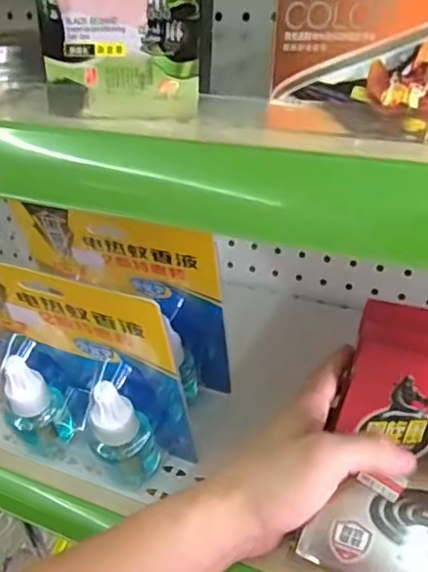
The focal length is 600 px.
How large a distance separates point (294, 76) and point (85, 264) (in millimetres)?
238

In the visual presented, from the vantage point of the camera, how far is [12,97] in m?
0.305

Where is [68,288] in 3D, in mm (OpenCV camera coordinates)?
(-79, 3, 319)

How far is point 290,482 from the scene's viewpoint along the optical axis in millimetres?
298

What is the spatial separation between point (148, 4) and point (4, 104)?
95 mm

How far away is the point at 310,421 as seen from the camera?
0.328 m

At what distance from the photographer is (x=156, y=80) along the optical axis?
26.8cm

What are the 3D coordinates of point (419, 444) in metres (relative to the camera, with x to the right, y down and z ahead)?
(0.115, 0.092, 0.348)

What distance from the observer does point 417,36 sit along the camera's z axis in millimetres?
224

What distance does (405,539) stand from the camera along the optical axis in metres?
0.318

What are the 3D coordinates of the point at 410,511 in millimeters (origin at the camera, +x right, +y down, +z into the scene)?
(106, 124, 326)

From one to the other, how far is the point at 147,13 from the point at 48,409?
24.7 cm

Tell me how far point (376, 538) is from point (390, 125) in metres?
0.211

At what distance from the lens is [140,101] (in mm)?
273

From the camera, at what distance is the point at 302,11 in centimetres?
23.4

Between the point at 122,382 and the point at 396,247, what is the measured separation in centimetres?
34.4

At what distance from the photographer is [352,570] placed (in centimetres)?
31.3

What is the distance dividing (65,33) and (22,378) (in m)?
0.202
